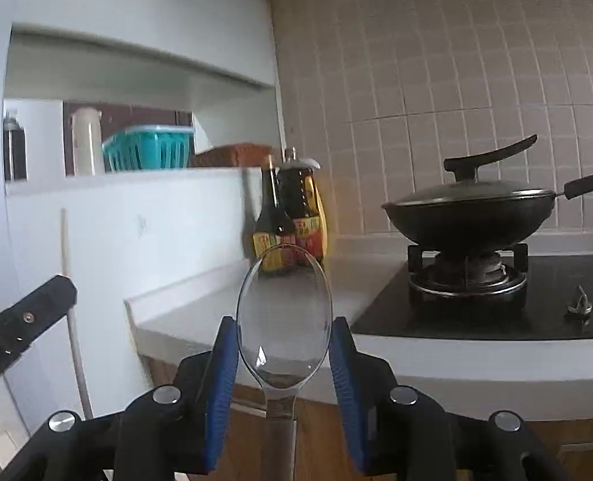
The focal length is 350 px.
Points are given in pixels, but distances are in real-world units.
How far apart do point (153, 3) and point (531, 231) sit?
81.6 centimetres

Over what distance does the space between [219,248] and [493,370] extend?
0.597m

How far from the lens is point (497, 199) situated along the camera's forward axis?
1.386ft

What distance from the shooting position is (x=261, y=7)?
0.911 metres

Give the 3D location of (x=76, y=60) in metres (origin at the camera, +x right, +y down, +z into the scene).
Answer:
(-0.418, -0.350, 0.515)

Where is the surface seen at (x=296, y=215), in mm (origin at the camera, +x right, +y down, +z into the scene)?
(1, -60, 848)

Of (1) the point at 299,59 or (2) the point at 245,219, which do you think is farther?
(1) the point at 299,59

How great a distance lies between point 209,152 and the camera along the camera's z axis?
0.879 metres

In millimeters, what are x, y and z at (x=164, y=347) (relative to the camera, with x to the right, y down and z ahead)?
(-204, 165, 502)

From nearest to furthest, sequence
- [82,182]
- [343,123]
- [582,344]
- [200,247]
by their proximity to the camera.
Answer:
[582,344] < [82,182] < [200,247] < [343,123]

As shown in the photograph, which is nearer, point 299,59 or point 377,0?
point 377,0

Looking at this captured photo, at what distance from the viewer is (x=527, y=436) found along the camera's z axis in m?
0.059

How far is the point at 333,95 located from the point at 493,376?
0.837 meters

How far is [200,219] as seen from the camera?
2.310ft

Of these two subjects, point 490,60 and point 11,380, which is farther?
point 490,60

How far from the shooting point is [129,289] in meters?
0.544

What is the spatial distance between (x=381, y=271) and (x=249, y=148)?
18.13 inches

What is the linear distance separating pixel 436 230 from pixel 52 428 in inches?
20.74

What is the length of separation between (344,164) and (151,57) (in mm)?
568

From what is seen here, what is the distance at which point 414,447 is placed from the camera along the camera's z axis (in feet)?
0.200

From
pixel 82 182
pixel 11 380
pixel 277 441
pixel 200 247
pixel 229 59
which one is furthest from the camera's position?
pixel 229 59

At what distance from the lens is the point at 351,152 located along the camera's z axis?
3.049ft

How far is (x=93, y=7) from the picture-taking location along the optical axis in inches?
17.34
